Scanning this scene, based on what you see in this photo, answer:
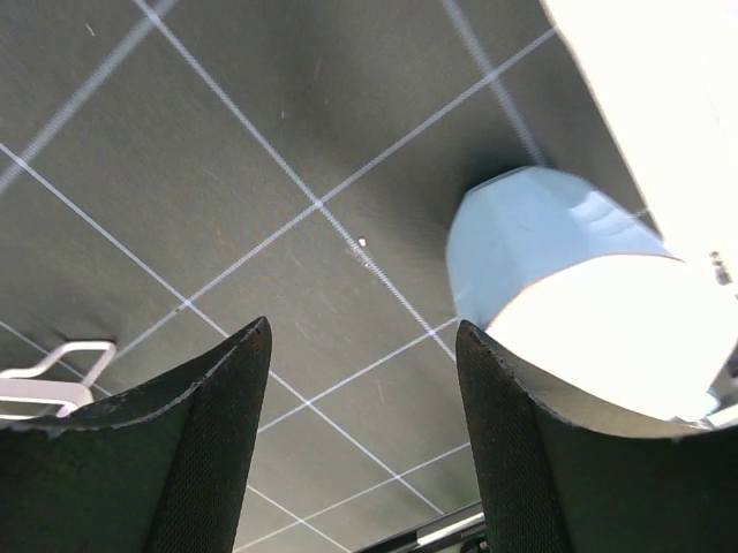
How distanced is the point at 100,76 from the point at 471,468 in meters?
0.354

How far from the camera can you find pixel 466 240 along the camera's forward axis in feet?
0.614

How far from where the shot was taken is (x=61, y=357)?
292 mm

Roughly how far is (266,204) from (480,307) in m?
0.135

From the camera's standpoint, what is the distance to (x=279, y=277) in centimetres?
26.2

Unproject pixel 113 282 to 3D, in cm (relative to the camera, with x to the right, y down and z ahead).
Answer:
(-15.1, 0.4, 26.3)

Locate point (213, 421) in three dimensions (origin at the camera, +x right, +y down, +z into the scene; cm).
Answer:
(-3.4, 3.1, 9.7)

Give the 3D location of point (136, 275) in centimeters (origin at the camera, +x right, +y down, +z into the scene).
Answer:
(-13.6, 0.0, 26.1)

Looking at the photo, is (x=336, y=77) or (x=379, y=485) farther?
(x=379, y=485)

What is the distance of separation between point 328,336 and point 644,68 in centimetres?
21.9

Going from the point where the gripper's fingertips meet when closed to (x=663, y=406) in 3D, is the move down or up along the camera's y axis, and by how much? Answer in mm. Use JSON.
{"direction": "down", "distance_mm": 28}

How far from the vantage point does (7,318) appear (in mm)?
276

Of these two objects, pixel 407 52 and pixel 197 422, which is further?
pixel 407 52

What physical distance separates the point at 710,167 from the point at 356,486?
0.327 metres

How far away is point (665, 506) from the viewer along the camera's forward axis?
51 millimetres

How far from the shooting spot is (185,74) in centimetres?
20.5

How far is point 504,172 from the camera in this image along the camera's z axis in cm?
23.0

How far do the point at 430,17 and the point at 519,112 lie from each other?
0.060m

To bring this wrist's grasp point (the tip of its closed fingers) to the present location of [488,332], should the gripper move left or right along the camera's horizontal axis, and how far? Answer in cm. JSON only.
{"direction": "right", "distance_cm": 4.0}

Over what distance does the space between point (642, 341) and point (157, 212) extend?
23.0 cm

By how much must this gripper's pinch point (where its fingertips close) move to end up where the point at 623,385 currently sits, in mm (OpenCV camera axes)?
(89, 19, 4)

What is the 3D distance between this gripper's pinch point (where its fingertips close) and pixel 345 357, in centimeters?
15.0

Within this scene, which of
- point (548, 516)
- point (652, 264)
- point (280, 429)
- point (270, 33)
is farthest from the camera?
point (280, 429)

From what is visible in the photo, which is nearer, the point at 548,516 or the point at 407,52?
the point at 548,516

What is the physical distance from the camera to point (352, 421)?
32.7 centimetres

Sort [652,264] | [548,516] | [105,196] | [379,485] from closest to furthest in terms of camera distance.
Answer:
[548,516], [652,264], [105,196], [379,485]

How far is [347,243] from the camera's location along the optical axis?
25.1cm
